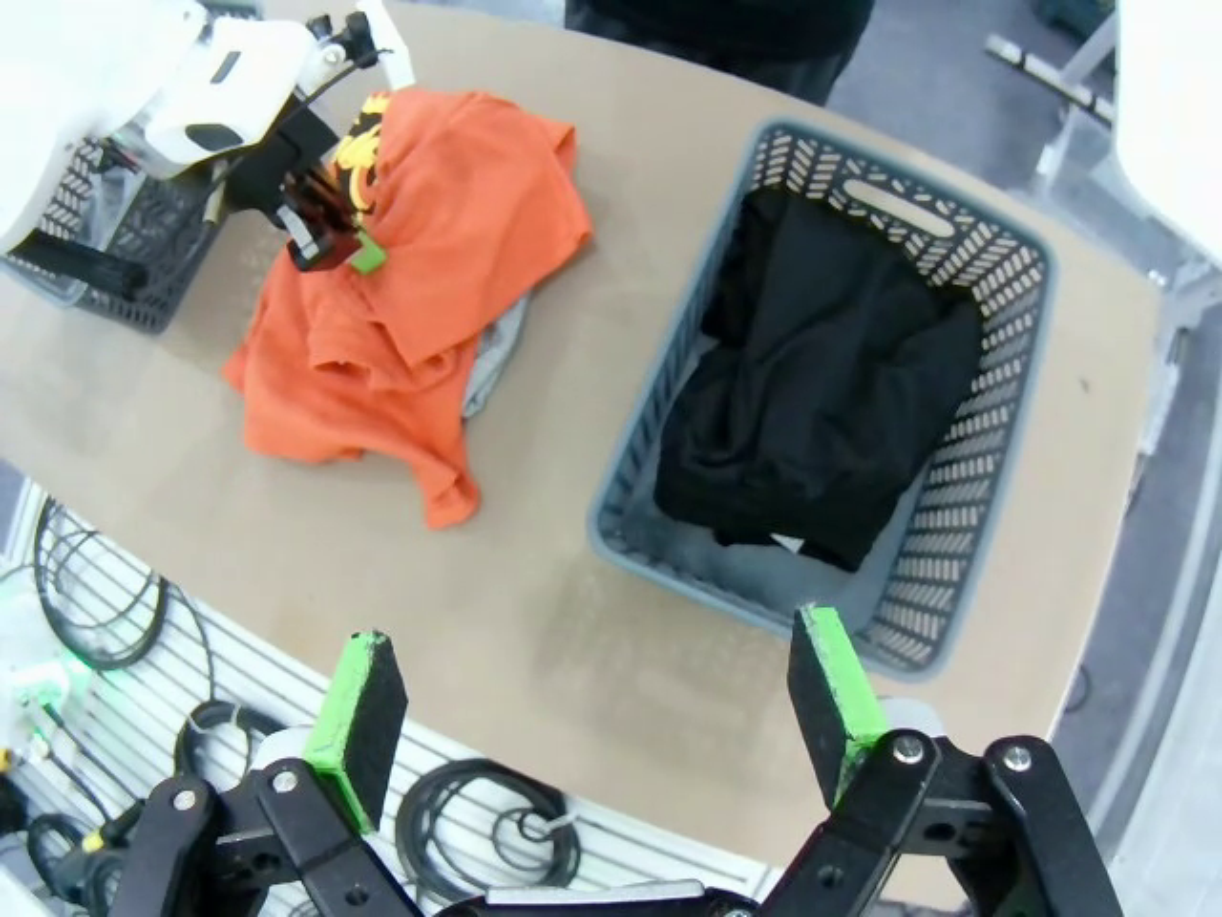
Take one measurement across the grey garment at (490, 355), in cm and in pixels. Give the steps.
Physical size ~ 8.8 cm
Endpoints: (464, 417), (512, 307)
Size in the image = sqrt((512 - 464)**2 + (417 - 307)**2) = 120 px
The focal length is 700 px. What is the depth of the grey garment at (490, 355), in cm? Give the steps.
Distance from the camera = focal length * physical size / size in the image = 700 * 8.8 / 120 = 51.3 cm
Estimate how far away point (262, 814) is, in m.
0.08
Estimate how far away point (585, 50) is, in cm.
54.6
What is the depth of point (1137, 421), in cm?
48.6
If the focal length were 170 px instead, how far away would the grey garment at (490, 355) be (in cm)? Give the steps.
Distance from the camera = focal length * physical size / size in the image = 170 * 8.8 / 120 = 12.5 cm
